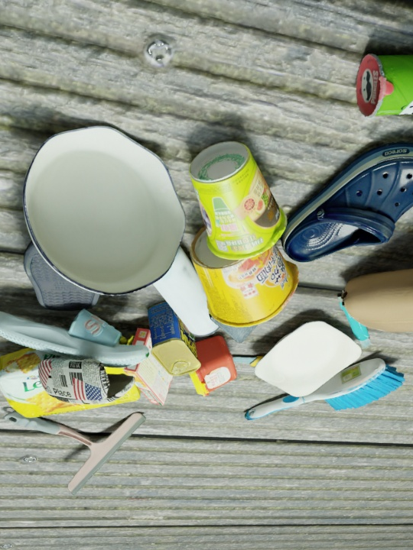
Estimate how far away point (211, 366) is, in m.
1.183
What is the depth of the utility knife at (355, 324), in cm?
123.4
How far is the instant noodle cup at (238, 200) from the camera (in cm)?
89.9
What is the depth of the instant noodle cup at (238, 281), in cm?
98.8
